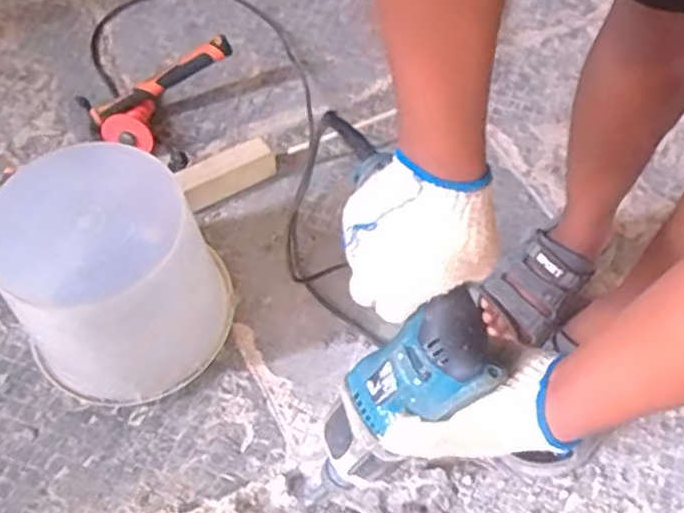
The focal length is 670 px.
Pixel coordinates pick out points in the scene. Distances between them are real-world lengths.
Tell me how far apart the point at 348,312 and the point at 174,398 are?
25.7cm

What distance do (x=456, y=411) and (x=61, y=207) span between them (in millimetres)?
484

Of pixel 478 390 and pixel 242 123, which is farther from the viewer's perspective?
pixel 242 123

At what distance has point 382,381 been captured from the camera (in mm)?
548

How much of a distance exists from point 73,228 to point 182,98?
47.9cm

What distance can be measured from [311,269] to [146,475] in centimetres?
34.2

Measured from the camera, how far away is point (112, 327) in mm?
723

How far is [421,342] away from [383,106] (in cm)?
70.7

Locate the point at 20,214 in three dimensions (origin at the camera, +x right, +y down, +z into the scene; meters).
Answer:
(-0.345, -0.045, 0.720)

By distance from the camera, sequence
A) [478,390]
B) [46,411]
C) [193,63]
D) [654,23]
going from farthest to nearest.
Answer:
1. [193,63]
2. [46,411]
3. [654,23]
4. [478,390]

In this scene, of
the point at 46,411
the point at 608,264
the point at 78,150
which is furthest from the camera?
the point at 608,264

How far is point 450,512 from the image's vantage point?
2.678ft

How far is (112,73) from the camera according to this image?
1.147 metres

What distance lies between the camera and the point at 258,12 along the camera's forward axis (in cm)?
125.1

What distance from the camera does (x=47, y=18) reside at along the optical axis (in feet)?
4.050

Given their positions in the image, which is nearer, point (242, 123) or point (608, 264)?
point (608, 264)

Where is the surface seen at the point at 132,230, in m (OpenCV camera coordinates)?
(-0.227, -0.028, 0.727)

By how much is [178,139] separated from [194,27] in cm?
25.2

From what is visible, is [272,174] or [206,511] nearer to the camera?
[206,511]

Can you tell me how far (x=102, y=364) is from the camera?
2.539ft

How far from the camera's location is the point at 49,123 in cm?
110.6

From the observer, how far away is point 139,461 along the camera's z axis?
829 millimetres

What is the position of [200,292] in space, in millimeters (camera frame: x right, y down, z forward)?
(-172, 44, 819)
